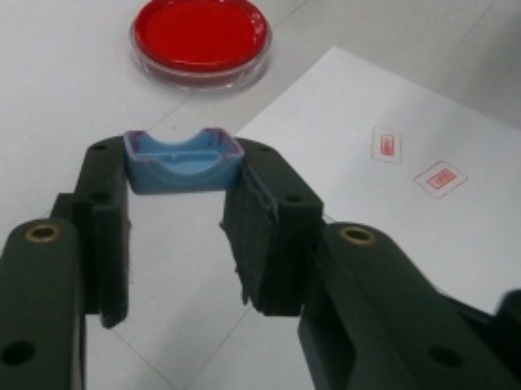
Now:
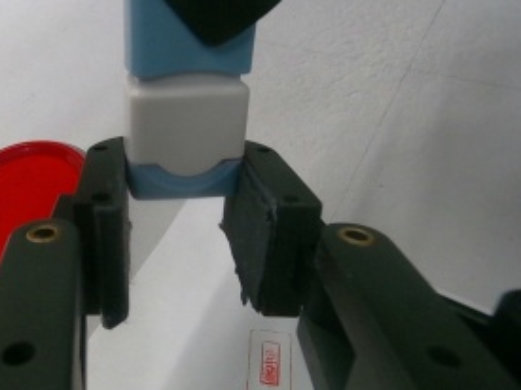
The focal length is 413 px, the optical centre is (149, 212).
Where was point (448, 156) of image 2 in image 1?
[511, 62]
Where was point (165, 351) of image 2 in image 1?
[312, 131]
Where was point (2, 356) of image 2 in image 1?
on the gripper
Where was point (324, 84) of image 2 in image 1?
[426, 7]
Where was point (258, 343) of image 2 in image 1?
[378, 136]
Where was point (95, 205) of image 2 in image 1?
on the gripper
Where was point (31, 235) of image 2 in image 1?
on the gripper
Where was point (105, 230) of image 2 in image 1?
on the gripper
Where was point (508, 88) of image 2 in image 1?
out of view
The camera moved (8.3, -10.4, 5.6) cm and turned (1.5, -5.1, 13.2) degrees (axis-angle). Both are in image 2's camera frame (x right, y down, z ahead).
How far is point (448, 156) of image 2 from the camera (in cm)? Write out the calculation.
Same point in image 1: (511, 62)
Lens distortion: small
With the camera's turn undone = (511, 62) rotated by (-1.5, 5.1, -13.2) degrees = (529, -26)
Disparity in y = -26 - 156 = -182 px
Pixels from centre = -26 - 212 = -238 px
Depth = (focal length · move down - pixels from centre · move ahead) / disparity = (413 · (-10.4) - (-238) · 5.6) / (-182) = (-4295.2 - (-1332.8)) / (-182) = -2962.4 / (-182) = 16.3 cm
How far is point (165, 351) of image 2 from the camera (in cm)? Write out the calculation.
Same point in image 1: (312, 131)
Lens distortion: small
With the camera's turn undone = (312, 131) rotated by (-1.5, 5.1, -13.2) degrees = (332, 99)
Disparity in y = 99 - 351 = -252 px
Pixels from centre = 99 - 212 = -113 px
Depth = (focal length · move down - pixels from centre · move ahead) / disparity = (413 · (-10.4) - (-113) · 5.6) / (-252) = (-4295.2 - (-632.8)) / (-252) = -3662.4 / (-252) = 14.5 cm
